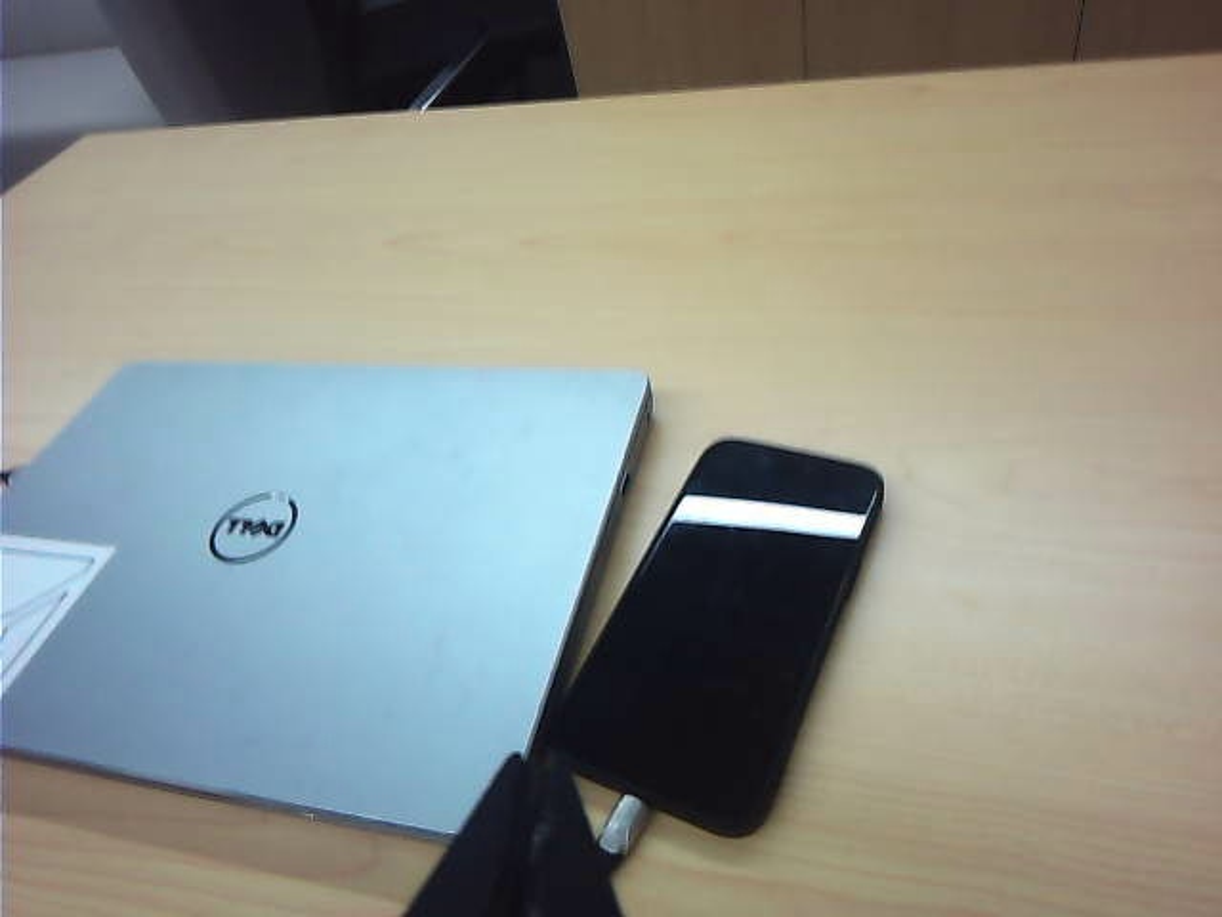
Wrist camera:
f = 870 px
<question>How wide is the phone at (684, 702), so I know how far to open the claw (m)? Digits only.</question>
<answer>0.079</answer>
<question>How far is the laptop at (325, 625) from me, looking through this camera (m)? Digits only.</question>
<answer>0.346</answer>
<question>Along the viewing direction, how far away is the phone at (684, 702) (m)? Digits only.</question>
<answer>0.303</answer>
